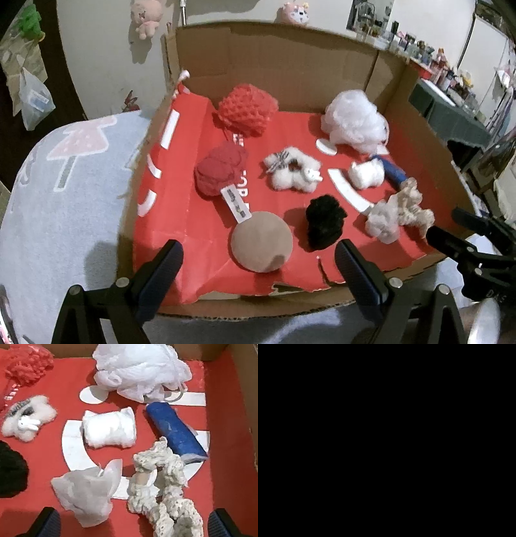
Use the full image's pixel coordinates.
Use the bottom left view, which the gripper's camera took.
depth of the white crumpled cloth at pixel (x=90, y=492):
16.0 cm
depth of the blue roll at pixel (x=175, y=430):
19.3 cm
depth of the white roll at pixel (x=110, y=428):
19.8 cm
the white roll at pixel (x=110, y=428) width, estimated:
2.9 cm
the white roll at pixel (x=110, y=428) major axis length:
4.6 cm
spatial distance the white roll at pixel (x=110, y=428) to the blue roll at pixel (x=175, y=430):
5.4 cm
